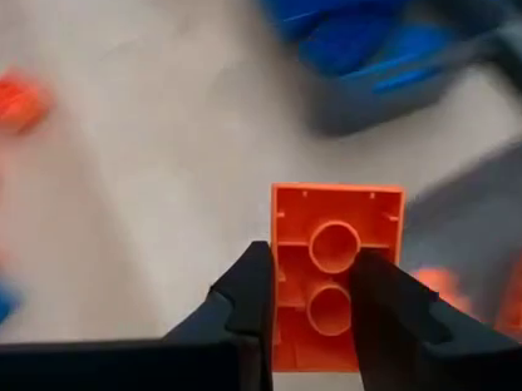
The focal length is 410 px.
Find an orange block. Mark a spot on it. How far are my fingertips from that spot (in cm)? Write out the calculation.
Where the fingertips would meet: pixel (322, 257), depth ~ 10.9 cm
Orange block: pixel (333, 219), depth ~ 10.1 cm
Forward = object depth - fingertip depth = 10.1 - 10.9 = -0.8 cm
Right of the fingertips ~ 0.2 cm
Down from the fingertips ~ -1.1 cm
Distance = sqrt(forward**2 + right**2 + down**2) = sqrt((-0.8)**2 + 0.2**2 + (-1.1)**2) = 1.4 cm
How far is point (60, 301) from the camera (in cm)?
25.9
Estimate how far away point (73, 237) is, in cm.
27.5
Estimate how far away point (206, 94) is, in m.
0.317
